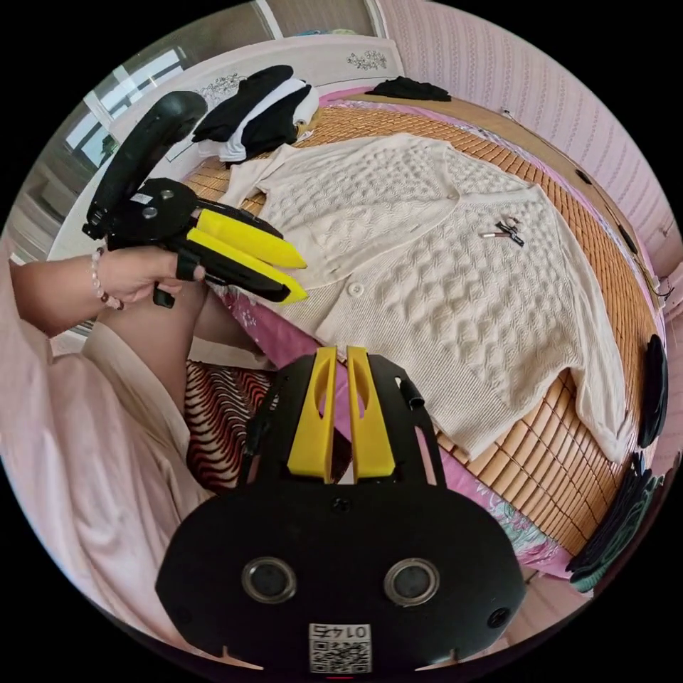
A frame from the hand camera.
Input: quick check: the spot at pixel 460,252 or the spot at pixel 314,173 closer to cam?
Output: the spot at pixel 460,252
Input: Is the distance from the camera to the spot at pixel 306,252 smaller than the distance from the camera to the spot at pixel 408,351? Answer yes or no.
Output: no
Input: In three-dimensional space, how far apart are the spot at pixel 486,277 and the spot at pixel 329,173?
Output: around 37.7 cm
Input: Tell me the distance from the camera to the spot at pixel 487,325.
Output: around 21.8 cm
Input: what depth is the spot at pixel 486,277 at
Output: around 23.4 cm
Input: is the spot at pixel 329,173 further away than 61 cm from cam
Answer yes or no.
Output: no
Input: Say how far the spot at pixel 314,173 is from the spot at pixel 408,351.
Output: around 43.4 cm
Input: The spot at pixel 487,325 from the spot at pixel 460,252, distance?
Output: around 11.7 cm
